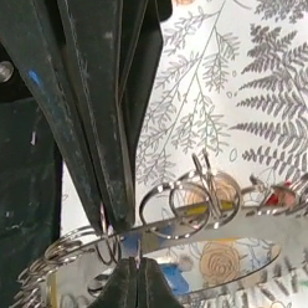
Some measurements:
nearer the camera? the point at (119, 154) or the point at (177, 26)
the point at (119, 154)

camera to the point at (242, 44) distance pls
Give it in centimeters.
36.6 cm

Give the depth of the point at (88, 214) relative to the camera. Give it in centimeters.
14.6 cm

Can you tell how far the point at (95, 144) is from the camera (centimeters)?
13.9 cm

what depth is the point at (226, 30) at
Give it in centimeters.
37.5 cm

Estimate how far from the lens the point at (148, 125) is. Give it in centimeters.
36.3 cm

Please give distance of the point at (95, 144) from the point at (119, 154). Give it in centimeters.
0.8 cm

